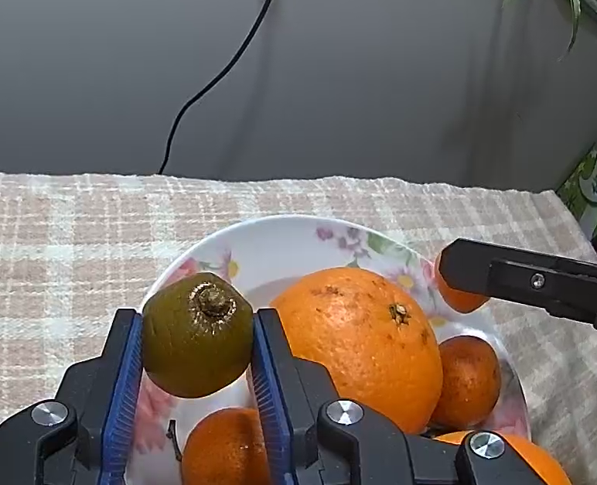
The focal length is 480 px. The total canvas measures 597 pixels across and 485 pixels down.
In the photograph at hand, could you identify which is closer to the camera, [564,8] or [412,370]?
[412,370]

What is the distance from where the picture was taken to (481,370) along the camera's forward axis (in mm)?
177

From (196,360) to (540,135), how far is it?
68.4cm

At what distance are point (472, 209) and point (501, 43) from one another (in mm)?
239

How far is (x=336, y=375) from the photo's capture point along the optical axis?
14.1 centimetres

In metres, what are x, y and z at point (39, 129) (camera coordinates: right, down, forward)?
(-0.216, -0.094, 0.350)

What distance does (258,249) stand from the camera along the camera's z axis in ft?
0.659

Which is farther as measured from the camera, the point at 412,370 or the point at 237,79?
the point at 237,79

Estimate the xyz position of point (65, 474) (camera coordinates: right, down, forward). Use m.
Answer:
(-0.036, 0.039, 0.065)

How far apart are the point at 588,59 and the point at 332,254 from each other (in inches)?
22.40

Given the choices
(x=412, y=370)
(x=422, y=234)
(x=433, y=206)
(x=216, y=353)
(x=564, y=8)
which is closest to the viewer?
(x=216, y=353)

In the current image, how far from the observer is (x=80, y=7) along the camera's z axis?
28.5 centimetres

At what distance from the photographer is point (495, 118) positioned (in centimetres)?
56.9

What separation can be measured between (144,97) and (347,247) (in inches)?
9.55

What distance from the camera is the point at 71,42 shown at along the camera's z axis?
0.304 meters

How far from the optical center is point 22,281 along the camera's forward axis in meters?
0.173

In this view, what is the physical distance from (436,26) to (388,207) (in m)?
0.228

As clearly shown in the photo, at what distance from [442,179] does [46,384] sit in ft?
1.873

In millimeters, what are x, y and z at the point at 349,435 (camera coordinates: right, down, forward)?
(10, 34, 78)

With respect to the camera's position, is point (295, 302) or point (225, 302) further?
point (295, 302)

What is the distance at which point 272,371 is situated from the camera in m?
0.099

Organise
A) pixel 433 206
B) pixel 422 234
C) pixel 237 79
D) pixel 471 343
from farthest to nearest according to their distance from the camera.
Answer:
pixel 237 79 → pixel 433 206 → pixel 422 234 → pixel 471 343

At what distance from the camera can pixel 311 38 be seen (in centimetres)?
38.4
